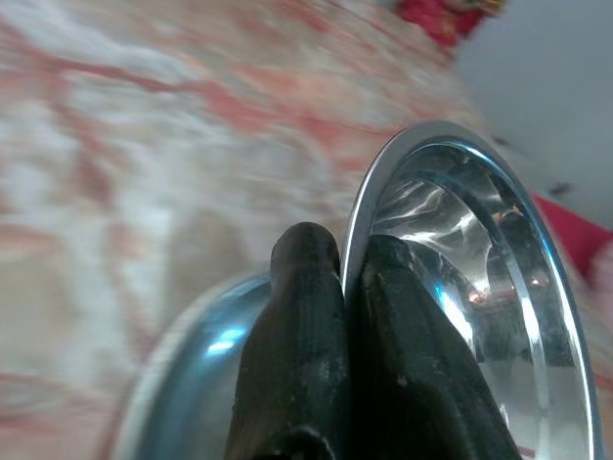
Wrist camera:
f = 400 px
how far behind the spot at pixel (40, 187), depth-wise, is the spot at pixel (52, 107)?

About 3.0 centimetres

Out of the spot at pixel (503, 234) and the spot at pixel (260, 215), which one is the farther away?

The spot at pixel (260, 215)

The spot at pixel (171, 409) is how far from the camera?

About 14.6 centimetres

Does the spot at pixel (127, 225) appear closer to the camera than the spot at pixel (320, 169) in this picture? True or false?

True

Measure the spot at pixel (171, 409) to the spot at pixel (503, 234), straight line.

About 14.8 centimetres

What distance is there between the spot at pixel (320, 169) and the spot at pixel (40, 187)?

About 18.9 centimetres

